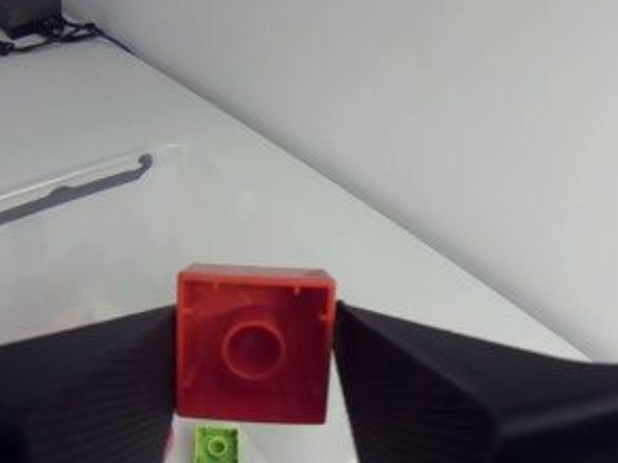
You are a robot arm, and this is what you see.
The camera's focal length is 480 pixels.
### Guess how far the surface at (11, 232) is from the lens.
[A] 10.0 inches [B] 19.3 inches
A

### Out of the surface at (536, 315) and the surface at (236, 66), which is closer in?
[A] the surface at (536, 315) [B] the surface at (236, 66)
A

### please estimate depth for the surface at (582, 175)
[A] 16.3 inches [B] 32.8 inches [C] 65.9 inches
A

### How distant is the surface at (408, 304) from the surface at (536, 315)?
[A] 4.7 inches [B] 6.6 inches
B

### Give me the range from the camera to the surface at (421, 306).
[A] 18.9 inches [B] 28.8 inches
A

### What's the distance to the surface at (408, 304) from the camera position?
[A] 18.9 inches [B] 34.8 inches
A

